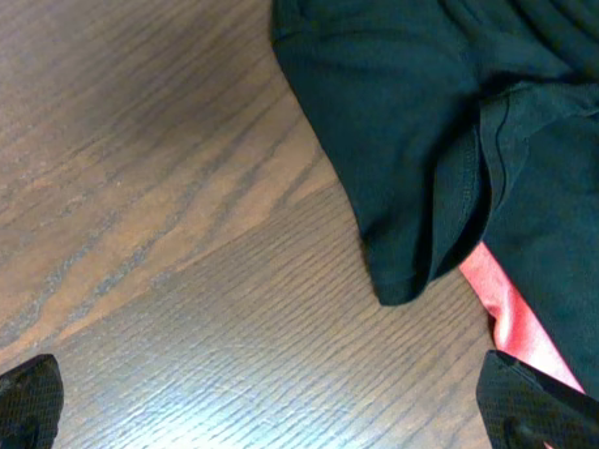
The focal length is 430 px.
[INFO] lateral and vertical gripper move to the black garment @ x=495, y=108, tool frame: Right: 127 millimeters and up: 37 millimeters.
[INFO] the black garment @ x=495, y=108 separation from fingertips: 217 millimeters.
